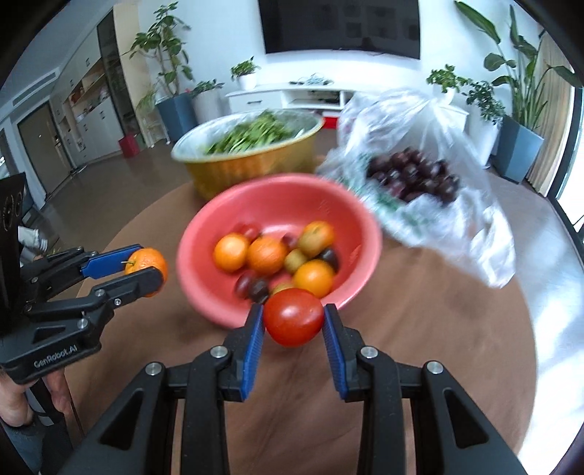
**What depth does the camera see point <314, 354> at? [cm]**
The range from the camera to point <314, 354> is 18.4 centimetres.

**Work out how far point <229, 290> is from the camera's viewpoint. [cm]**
Measured from the camera, point <229, 290> is 22.5 centimetres away.

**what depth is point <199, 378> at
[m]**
The z-distance from the camera to point <199, 378> is 0.063 metres.

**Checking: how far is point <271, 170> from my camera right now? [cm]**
The range from the camera to point <271, 170> is 27.3 centimetres.

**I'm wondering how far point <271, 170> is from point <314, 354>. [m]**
The straight-line distance between point <314, 354> and point <271, 170> is 0.221 metres.

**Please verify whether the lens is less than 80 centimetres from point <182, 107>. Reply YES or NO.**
NO

